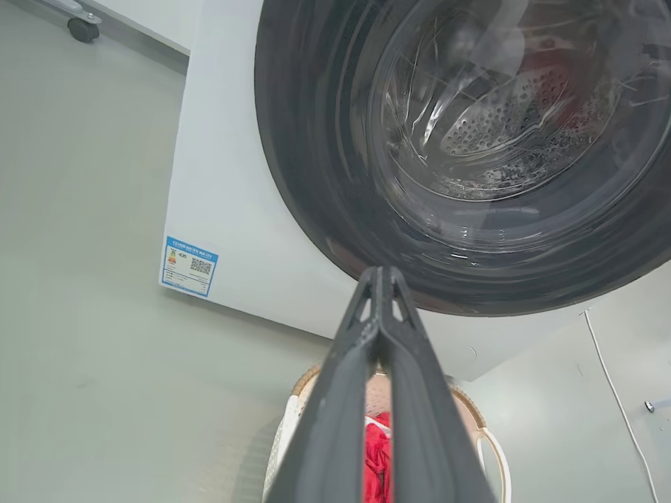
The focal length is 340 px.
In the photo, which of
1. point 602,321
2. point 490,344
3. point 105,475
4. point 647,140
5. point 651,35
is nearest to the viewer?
point 651,35

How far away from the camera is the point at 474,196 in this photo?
0.422 meters

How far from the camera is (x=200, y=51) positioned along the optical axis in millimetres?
316

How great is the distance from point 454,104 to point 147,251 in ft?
1.722

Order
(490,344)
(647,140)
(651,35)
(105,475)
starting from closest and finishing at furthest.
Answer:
(651,35) → (647,140) → (105,475) → (490,344)

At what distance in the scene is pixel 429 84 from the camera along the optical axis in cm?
34.2

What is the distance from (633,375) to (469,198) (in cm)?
129.4

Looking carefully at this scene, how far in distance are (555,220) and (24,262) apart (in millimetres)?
716

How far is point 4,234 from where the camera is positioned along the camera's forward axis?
518mm

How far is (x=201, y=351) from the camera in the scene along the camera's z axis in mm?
539

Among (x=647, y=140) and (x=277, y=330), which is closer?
(x=647, y=140)

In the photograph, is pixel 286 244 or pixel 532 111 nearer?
pixel 532 111

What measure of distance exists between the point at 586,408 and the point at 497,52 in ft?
3.488

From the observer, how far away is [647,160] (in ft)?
1.036

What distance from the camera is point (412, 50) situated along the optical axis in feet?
0.987

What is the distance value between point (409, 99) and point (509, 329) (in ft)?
1.317

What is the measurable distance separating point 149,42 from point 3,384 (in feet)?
2.989

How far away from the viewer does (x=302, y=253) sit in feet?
1.536

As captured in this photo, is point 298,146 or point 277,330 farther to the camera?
point 277,330

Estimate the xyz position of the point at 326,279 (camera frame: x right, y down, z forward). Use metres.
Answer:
(-0.012, 0.042, 0.501)

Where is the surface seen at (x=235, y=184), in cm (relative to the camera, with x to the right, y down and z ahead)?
(-11.1, -7.5, 40.6)

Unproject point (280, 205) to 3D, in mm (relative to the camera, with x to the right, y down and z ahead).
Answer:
(-63, -53, 416)

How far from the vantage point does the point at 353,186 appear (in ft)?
1.208
